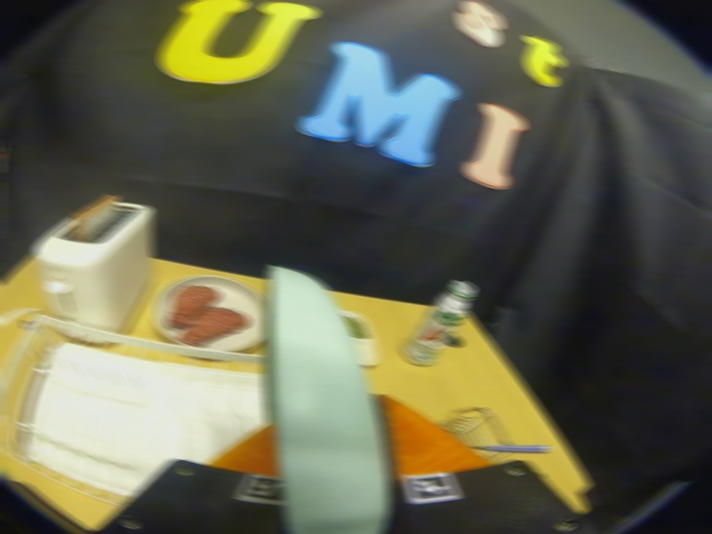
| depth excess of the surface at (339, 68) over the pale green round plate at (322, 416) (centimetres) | 48 |
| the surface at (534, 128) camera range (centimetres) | 77 |
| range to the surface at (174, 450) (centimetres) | 23 |
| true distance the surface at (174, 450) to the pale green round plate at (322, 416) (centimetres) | 32 |
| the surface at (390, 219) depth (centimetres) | 81 |
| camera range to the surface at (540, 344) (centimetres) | 89 |
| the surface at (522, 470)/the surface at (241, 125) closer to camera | surface at (522, 470) |
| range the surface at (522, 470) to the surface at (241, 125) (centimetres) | 73 |
